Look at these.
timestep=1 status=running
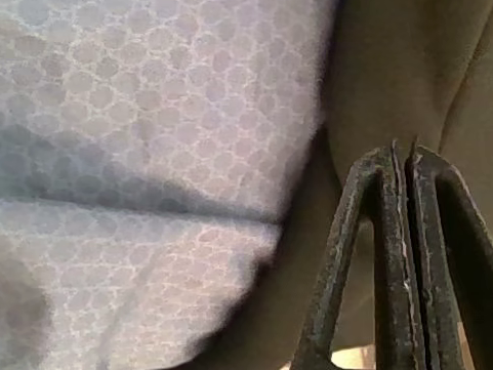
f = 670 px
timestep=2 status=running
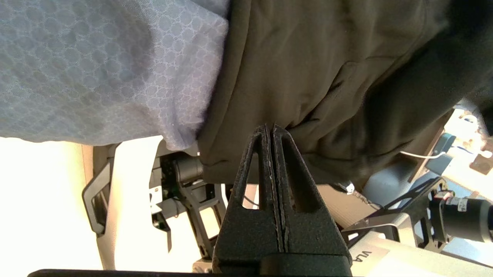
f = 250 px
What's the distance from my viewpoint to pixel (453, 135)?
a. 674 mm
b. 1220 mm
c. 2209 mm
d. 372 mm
b.
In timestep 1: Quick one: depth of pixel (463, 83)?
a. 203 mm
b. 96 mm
a.
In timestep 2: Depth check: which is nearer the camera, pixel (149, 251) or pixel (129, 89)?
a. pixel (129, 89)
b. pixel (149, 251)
a.
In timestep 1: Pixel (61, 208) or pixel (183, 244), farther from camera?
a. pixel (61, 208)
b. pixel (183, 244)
b.
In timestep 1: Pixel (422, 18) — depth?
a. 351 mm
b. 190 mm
b.
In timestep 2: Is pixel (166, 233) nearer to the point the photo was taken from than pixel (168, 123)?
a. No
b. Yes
a.
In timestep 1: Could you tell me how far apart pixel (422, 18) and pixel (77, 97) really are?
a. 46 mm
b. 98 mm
b.
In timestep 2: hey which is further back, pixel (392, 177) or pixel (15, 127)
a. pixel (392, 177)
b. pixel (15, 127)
a.
